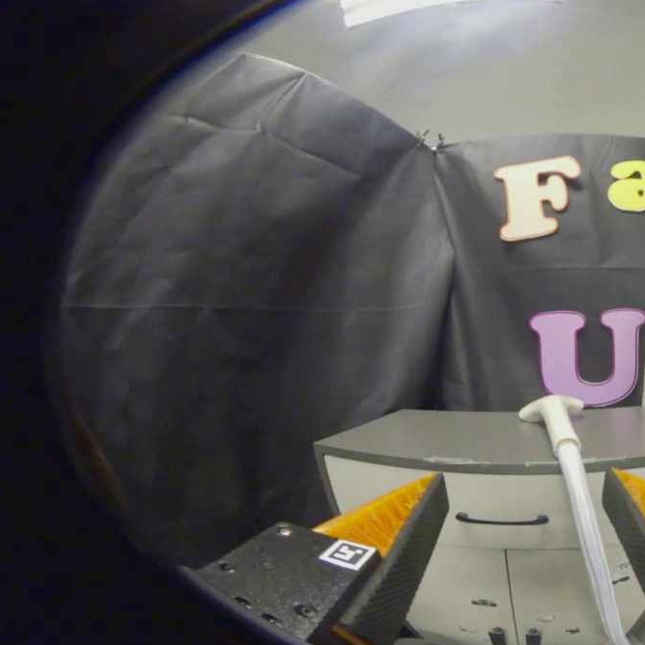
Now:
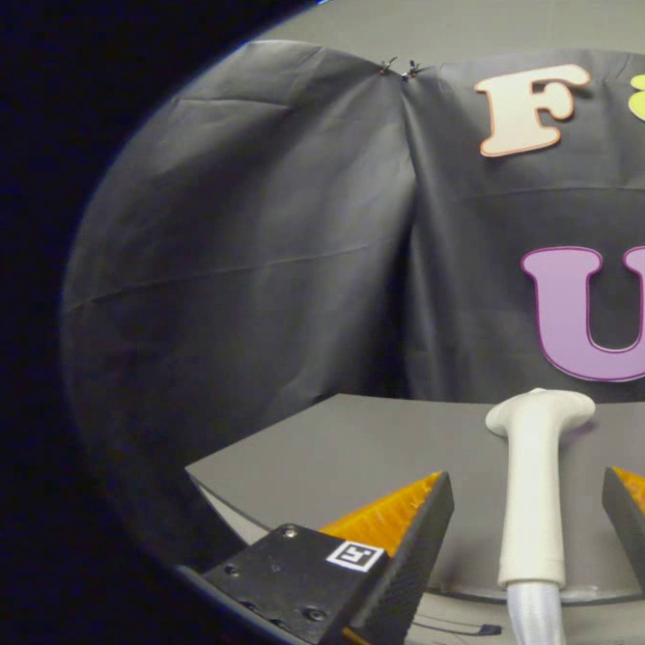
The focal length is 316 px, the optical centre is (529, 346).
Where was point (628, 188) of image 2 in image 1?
[603, 267]
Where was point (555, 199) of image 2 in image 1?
[552, 276]
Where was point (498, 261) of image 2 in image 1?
[512, 322]
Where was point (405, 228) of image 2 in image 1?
[447, 294]
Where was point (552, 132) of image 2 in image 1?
[552, 222]
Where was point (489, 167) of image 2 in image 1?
[506, 249]
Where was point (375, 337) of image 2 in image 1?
[426, 371]
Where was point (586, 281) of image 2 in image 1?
[574, 335]
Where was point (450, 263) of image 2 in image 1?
[477, 321]
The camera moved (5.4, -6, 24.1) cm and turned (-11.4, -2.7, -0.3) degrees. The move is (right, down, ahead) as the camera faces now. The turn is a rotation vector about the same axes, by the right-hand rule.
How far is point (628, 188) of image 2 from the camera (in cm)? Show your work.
Same point in image 1: (603, 267)
Lens distortion: too large to triangulate
Estimated depth ~ 53.2 cm
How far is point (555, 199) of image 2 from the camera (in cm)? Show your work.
Same point in image 1: (552, 276)
Lens distortion: too large to triangulate
Estimated depth ~ 56.0 cm
